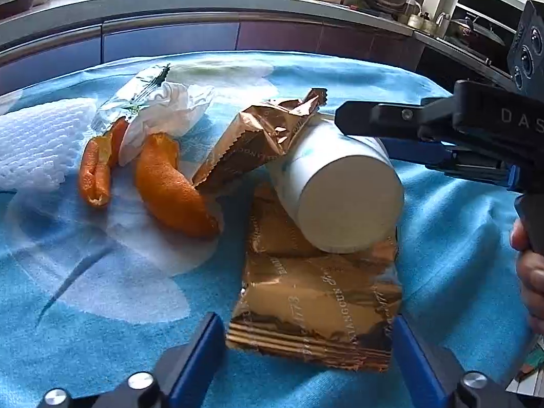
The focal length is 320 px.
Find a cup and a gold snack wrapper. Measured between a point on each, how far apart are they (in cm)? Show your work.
Cup: pixel (338, 185), depth: about 13.2 cm
Gold snack wrapper: pixel (307, 304), depth: about 11.9 cm
Gap in the image plane: about 4.9 cm
Depth gap = 13.2 - 11.9 = 1.3 cm
Straight-line distance = sqrt(gap in the image plane^2 + depth gap^2) = sqrt(4.9^2 + 1.3^2) = 5.1 cm
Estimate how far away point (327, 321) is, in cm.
11.7
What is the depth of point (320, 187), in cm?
13.1
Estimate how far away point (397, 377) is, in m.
0.120
